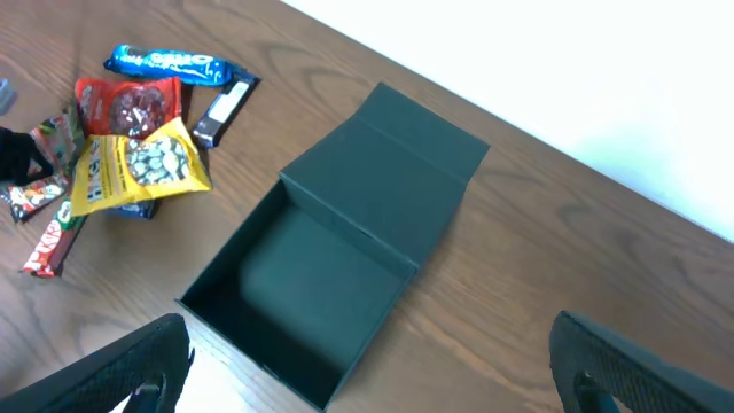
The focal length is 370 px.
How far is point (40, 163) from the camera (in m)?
0.471
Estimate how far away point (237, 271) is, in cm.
48.0
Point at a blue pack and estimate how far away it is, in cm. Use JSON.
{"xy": [156, 63], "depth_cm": 55.2}
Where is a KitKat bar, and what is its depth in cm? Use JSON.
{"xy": [44, 263], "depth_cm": 46.3}
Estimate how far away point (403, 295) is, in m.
0.487
